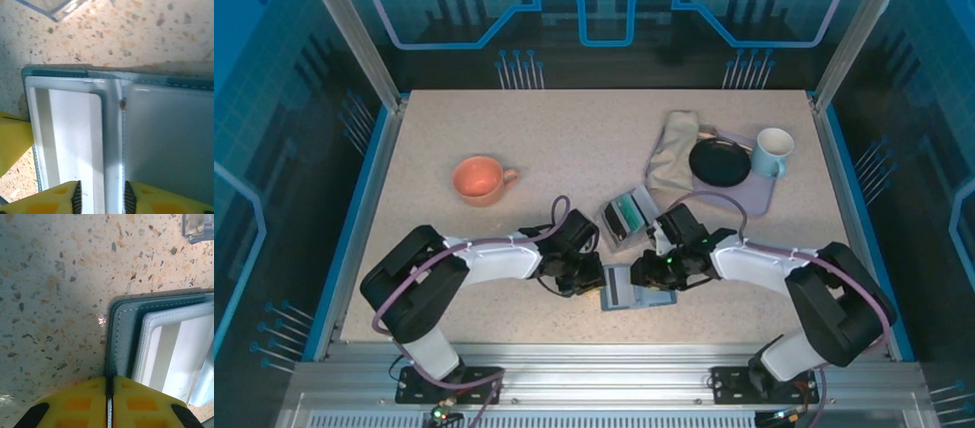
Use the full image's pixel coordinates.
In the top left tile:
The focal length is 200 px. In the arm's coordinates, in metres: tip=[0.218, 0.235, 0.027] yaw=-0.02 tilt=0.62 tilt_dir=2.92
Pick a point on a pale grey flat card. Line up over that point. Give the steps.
Pale grey flat card: pixel (75, 146)
Where the gripper would land: (116, 178)
Offset right in the image ≈ -0.025 m
Offset up in the image ≈ 0.011 m
Image right, in the arm's axes = (cos(yaw), sin(yaw)) = (cos(-0.02), sin(-0.02)) = (1.000, -0.020)
Image up, in the arm's axes = (-sin(yaw), cos(yaw)) = (0.020, 1.000)
Move = offset right × image right + offset up × image up = -0.025 × (1.000, -0.020) + 0.011 × (0.020, 1.000) = (-0.025, 0.011) m
Target = tip + move = (0.218, 0.235) + (-0.025, 0.011) = (0.193, 0.246) m
Length of the move = √((-0.025)² + 0.011²) = 0.027 m
Already lined up (within 0.02 m)? 0.027 ≥ 0.02, so no
